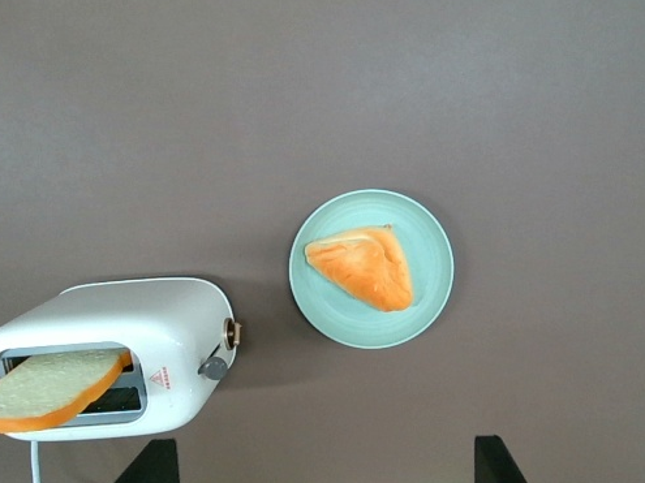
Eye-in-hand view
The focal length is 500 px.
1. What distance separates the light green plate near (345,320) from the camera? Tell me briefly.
Its depth is about 633 millimeters.
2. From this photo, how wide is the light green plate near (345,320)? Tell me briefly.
About 199 millimeters, judging by the image.
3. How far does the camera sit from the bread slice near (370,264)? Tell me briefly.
The camera is 585 millimeters from the bread slice near (370,264).
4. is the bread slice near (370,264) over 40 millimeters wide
Yes.
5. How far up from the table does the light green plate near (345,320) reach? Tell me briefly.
I'd say 19 millimeters.
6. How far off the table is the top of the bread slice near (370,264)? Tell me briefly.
It reaches 47 millimeters.
